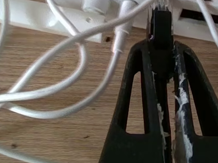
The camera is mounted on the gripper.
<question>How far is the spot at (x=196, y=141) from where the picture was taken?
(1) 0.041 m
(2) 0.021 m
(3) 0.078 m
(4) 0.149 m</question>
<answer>3</answer>
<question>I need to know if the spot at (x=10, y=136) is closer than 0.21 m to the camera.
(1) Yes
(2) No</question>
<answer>1</answer>
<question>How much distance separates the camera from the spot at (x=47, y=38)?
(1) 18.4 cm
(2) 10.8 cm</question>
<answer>1</answer>
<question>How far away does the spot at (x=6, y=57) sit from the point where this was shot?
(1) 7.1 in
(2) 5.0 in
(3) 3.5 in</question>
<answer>1</answer>
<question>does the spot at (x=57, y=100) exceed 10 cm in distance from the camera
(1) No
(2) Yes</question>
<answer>2</answer>
